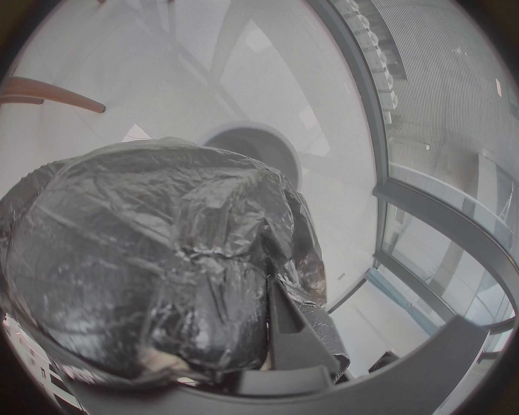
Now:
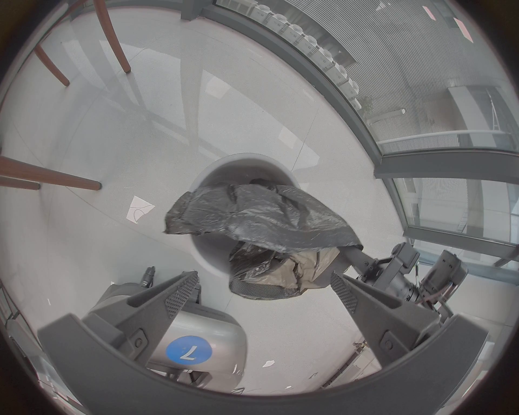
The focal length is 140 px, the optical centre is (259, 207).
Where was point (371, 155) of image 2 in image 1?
[378, 172]
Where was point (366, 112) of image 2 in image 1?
[393, 130]
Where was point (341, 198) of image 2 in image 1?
[333, 197]
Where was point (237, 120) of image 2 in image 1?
[265, 82]
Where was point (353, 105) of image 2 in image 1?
[384, 117]
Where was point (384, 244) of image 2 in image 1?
[352, 254]
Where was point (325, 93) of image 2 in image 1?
[363, 94]
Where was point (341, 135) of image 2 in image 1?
[360, 140]
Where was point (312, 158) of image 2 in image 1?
[323, 148]
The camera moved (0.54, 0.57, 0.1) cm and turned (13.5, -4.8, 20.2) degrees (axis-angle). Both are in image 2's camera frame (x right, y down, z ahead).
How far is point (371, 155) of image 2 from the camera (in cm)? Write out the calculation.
In image 1: (378, 172)
Lens distortion: too large to triangulate
Depth by eye ≈ 77.5 cm
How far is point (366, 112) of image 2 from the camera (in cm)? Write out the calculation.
In image 1: (393, 130)
Lens distortion: too large to triangulate
Depth by eye ≈ 59.2 cm
